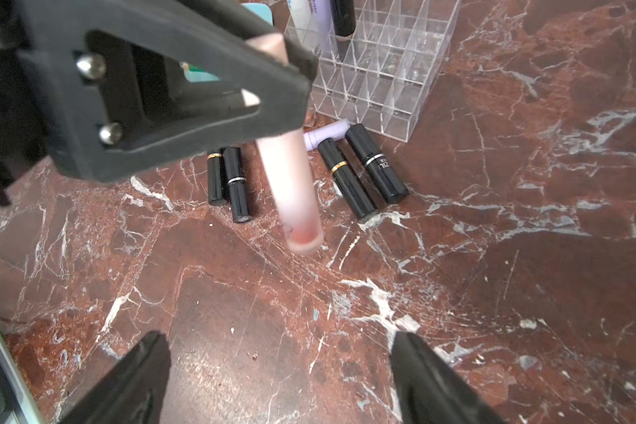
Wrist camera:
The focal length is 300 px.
If a marble started at the marble near 507,274 and rolled straight toward the left edge of the photo, would it cross the photo's centre line? yes
If the camera were focused on the pale pink lipstick near 291,182, would switching to the marble near 507,274 mean focusing farther away? yes
If the arm adds an item to the left end of the row formed by the marble near 507,274 and the pale pink lipstick near 291,182, which one does it go next to, the pale pink lipstick near 291,182 or the marble near 507,274? the pale pink lipstick
Plotting raw top-origin pixel (x, y) centers on a standard y-up chart, which point sits nearer the chart's bottom, the pale pink lipstick near 291,182 or the marble near 507,274? the pale pink lipstick
